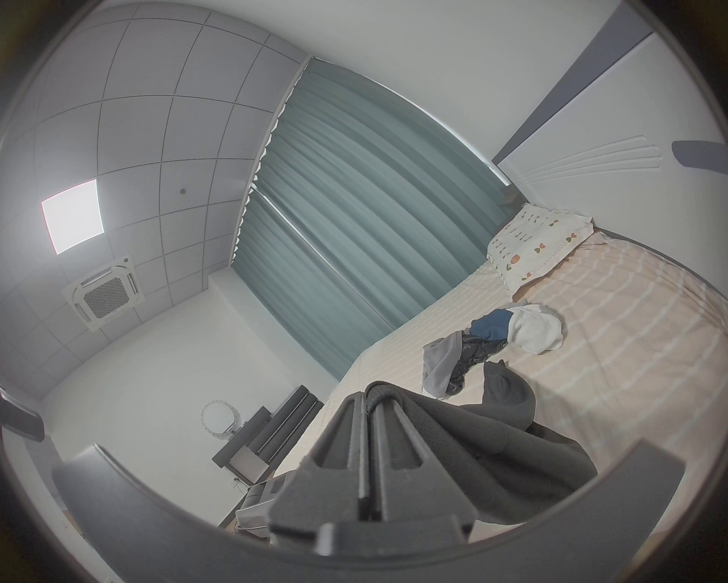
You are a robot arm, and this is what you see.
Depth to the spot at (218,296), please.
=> 113.1 inches
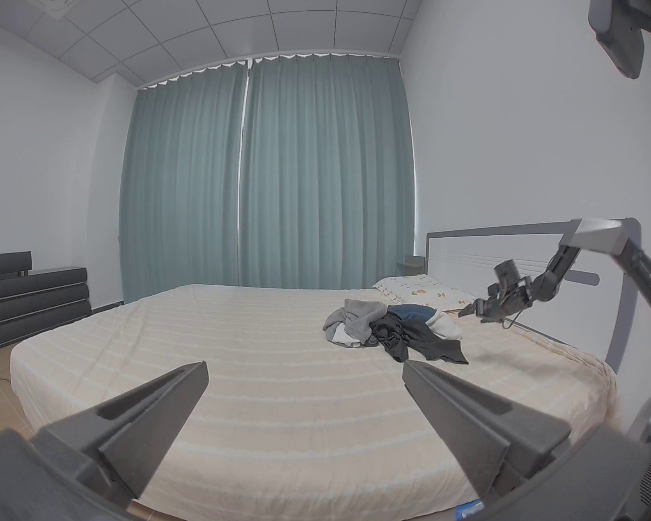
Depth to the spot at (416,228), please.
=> 76.2 inches
